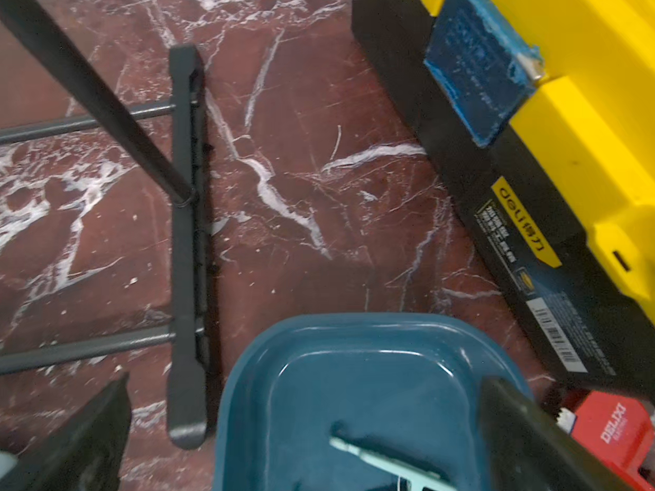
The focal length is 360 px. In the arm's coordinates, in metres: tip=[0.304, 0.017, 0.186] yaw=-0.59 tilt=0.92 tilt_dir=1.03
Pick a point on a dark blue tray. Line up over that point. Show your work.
Dark blue tray: pixel (374, 379)
Spot straight below the gripper: (321, 386)
Gap right in the image ≈ 0.036 m
Gap up in the image ≈ 0.005 m
Image right, in the arm's axes = (cos(yaw), sin(yaw)) = (cos(-0.59), sin(-0.59)) = (0.831, -0.556)
Image up, in the arm's axes = (-sin(yaw), cos(yaw)) = (0.556, 0.831)
Move = gap right * image right + gap up * image up = 0.036 * (0.831, -0.556) + 0.005 * (0.556, 0.831) = (0.033, -0.016) m
Goal = tip + move = (0.304, 0.017) + (0.033, -0.016) = (0.337, 0.001) m
Distance to move = sqrt(0.033^2 + (-0.016)^2) = 0.037 m
Lined up already (within 0.02 m)? 0.037 >= 0.02, so no
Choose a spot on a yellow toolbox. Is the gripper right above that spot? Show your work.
Yellow toolbox: pixel (585, 27)
Spot straight below the gripper: (321, 386)
Gap right in the image ≈ 0.103 m
Gap up in the image ≈ 0.115 m
Image right, in the arm's axes = (cos(yaw), sin(yaw)) = (cos(-0.59), sin(-0.59)) = (0.831, -0.556)
Image up, in the arm's axes = (-sin(yaw), cos(yaw)) = (0.556, 0.831)
Move = gap right * image right + gap up * image up = 0.103 * (0.831, -0.556) + 0.115 * (0.556, 0.831) = (0.150, 0.038) m
Goal = tip + move = (0.304, 0.017) + (0.150, 0.038) = (0.454, 0.055) m
Distance to move = sqrt(0.150^2 + 0.038^2) = 0.155 m
Lined up (within 0.02 m)? 0.155 >= 0.02, so no
